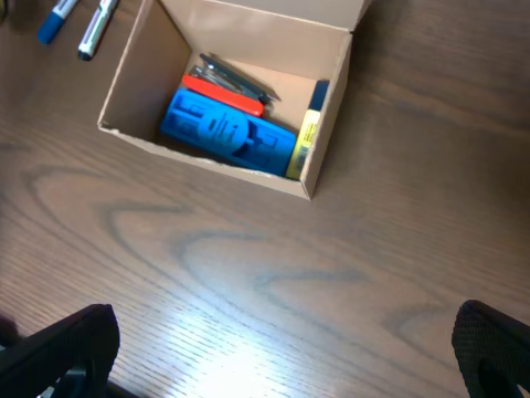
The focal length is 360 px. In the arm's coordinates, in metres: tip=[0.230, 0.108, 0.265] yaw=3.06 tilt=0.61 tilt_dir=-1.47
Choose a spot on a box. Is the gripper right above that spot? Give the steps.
Box: at (281, 39)
Going straight down, the gripper lands at: (318, 278)
Error right in the image ≈ -0.029 m
Error up in the image ≈ 0.223 m
Image right, in the arm's axes = (cos(yaw), sin(yaw)) = (cos(3.06), sin(3.06)) = (-0.997, 0.082)
Image up, in the arm's axes = (-sin(yaw), cos(yaw)) = (-0.082, -0.997)
Move = error right × image right + error up × image up = -0.029 × (-0.997, 0.082) + 0.223 × (-0.082, -0.997) = (0.011, -0.225) m
Goal = tip + move = (0.230, 0.108) + (0.011, -0.225) = (0.241, -0.117) m
Length of the move = √(0.011² + (-0.225)²) = 0.225 m
Lined up (within 0.02 m)? 0.225 ≥ 0.02, so no
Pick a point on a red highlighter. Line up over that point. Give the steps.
Red highlighter: at (232, 98)
Going straight down, the gripper lands at: (318, 278)
Error right in the image ≈ -0.086 m
Error up in the image ≈ 0.186 m
Image right, in the arm's axes = (cos(yaw), sin(yaw)) = (cos(3.06), sin(3.06)) = (-0.997, 0.082)
Image up, in the arm's axes = (-sin(yaw), cos(yaw)) = (-0.082, -0.997)
Move = error right × image right + error up × image up = -0.086 × (-0.997, 0.082) + 0.186 × (-0.082, -0.997) = (0.070, -0.192) m
Goal = tip + move = (0.230, 0.108) + (0.070, -0.192) = (0.300, -0.084) m
Length of the move = √(0.070² + (-0.192)²) = 0.204 m
Lined up to begin with (within 0.02 m)? 0.204 ≥ 0.02, so no
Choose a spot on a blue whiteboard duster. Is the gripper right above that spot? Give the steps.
Blue whiteboard duster: at (202, 122)
Going straight down, the gripper lands at: (318, 278)
Error right in the image ≈ -0.116 m
Error up in the image ≈ 0.159 m
Image right, in the arm's axes = (cos(yaw), sin(yaw)) = (cos(3.06), sin(3.06)) = (-0.997, 0.082)
Image up, in the arm's axes = (-sin(yaw), cos(yaw)) = (-0.082, -0.997)
Move = error right × image right + error up × image up = -0.116 × (-0.997, 0.082) + 0.159 × (-0.082, -0.997) = (0.103, -0.168) m
Goal = tip + move = (0.230, 0.108) + (0.103, -0.168) = (0.333, -0.060) m
Length of the move = √(0.103² + (-0.168)²) = 0.197 m
Lined up (within 0.02 m)? 0.197 ≥ 0.02, so no
